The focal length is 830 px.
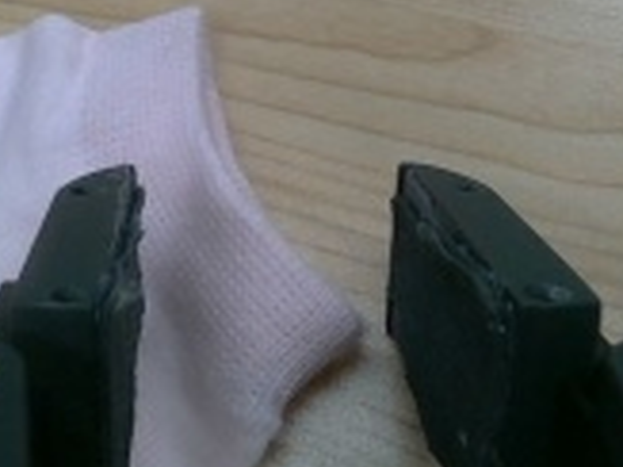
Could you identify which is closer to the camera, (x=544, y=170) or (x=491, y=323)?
(x=491, y=323)

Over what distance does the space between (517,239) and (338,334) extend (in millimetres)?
35

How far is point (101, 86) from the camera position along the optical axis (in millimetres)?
130

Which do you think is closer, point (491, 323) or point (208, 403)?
point (491, 323)

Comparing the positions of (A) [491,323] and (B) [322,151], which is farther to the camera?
(B) [322,151]

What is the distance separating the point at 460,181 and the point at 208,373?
0.042 m

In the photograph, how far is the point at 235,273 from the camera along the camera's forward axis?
10.0 centimetres

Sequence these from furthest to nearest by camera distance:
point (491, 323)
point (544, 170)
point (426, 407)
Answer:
point (544, 170)
point (426, 407)
point (491, 323)

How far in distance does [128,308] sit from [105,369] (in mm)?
11

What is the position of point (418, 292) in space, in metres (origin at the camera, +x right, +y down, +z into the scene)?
(0.011, 0.006, 0.089)

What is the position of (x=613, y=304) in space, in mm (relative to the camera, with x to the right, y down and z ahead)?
(39, 9, 115)

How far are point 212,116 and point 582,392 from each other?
7.1 centimetres

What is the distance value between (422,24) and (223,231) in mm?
57

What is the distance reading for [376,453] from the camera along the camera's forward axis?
0.107m

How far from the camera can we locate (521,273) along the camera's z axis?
0.076 m

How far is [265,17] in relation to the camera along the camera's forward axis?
0.451 feet

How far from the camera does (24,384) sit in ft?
0.211

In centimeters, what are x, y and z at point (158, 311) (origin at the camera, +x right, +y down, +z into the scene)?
(-1.8, 0.9, 9.7)

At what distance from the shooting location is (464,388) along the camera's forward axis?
81mm

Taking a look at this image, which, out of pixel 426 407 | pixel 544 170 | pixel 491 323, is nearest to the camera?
pixel 491 323

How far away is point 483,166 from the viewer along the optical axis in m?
0.124

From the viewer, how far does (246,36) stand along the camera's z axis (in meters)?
0.136

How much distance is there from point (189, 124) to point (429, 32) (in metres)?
0.043
